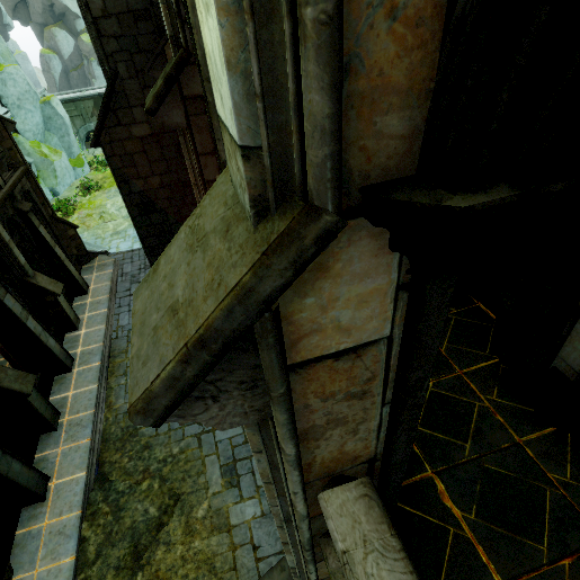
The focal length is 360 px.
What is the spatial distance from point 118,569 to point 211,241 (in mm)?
10802

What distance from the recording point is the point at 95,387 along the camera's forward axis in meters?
12.9

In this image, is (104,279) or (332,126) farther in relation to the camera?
(104,279)

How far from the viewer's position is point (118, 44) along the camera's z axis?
9990mm

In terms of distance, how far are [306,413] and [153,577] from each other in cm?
982

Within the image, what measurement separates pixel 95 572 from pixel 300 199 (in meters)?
11.5

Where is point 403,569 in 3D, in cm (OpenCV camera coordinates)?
(62, 154, 195)

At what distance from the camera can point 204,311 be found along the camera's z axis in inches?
53.1

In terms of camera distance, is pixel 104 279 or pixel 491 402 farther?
pixel 104 279

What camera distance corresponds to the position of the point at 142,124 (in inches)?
443

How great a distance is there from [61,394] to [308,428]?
45.9ft

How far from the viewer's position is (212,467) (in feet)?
34.6

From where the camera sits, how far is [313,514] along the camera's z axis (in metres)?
2.87

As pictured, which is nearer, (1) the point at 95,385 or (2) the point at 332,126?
(2) the point at 332,126

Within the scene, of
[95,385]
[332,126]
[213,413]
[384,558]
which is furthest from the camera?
[95,385]

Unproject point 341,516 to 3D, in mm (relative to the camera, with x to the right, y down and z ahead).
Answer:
(316, 1394, 2178)

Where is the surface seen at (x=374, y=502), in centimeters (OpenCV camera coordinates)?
(53, 133, 223)

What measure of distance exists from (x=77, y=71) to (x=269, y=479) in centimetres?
7414

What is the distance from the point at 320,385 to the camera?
1843 millimetres

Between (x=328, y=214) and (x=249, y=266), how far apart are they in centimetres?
32

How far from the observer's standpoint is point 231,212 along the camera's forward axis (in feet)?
5.12

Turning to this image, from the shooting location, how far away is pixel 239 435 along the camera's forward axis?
11.3 meters

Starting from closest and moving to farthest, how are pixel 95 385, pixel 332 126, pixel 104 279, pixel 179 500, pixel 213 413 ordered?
pixel 332 126, pixel 213 413, pixel 179 500, pixel 95 385, pixel 104 279
